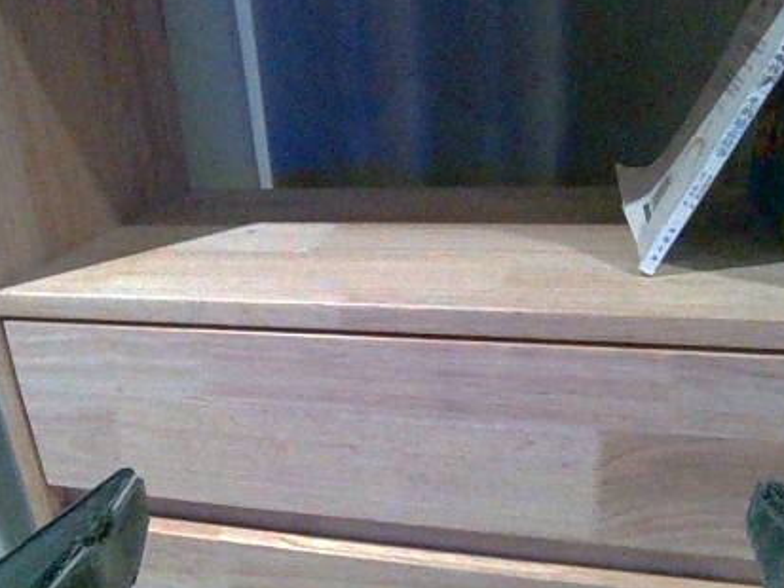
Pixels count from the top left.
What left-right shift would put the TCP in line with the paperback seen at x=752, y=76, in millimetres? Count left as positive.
-191

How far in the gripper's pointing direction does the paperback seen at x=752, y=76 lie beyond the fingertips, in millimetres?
341

